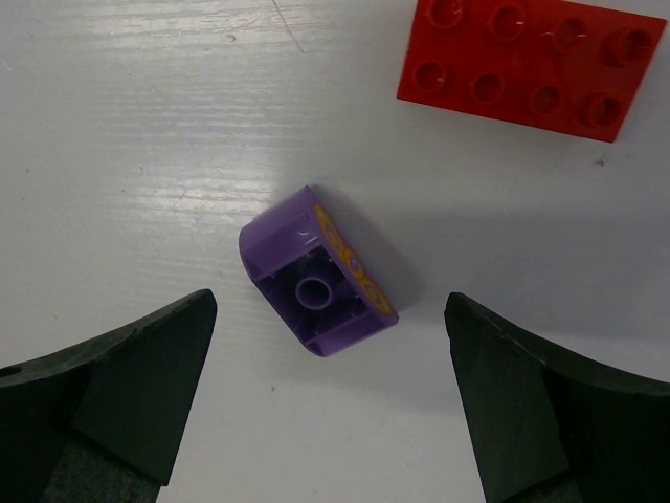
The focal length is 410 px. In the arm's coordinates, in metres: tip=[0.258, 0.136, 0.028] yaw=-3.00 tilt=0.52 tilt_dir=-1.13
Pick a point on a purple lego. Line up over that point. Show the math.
Purple lego: at (298, 259)
Where the gripper would land: (328, 300)
Gap right in the image ~ -0.010 m
Gap up in the image ~ 0.016 m
Image right, in the arm's axes = (cos(yaw), sin(yaw)) = (cos(-3.00), sin(-3.00)) = (-0.990, -0.141)
Image up, in the arm's axes = (-sin(yaw), cos(yaw)) = (0.141, -0.990)
Move = gap right * image right + gap up * image up = -0.010 * (-0.990, -0.141) + 0.016 * (0.141, -0.990) = (0.012, -0.014) m
Target = tip + move = (0.258, 0.136) + (0.012, -0.014) = (0.270, 0.122) m
Distance to move = sqrt(0.012**2 + (-0.014)**2) = 0.018 m
Already lined up (within 0.02 m)? 0.018 < 0.02, so yes
